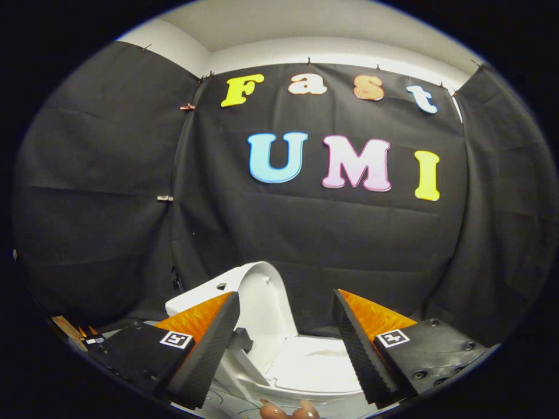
Could you tell me how far apart the surface at (407, 186) and the toilet lid @ (262, 302) really are?
=> About 86.5 cm.
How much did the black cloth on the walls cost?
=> The photo can't show what the cloth cost.
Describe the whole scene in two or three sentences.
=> A wide fisheye view shows an area hung with black cloth, with colourful letters spelling "Fast UMI" on the back. In front is a white plastic object with a curved upright part. Two dark gripper fingers with orange parts and black-and-white markers reach in from the bottom.
Depth estimate for the toilet lid @ (262, 302), please.
=> About 44.7 cm.
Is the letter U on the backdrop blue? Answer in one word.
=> Yes
